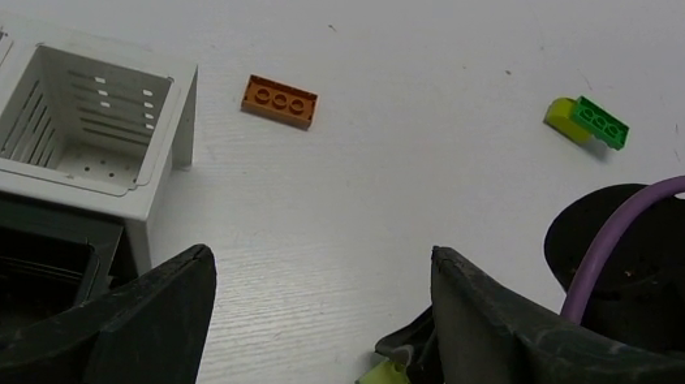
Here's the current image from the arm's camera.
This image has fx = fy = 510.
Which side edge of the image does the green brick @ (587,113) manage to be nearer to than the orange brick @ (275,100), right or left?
right

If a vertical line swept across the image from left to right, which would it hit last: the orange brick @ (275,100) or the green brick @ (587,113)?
the green brick

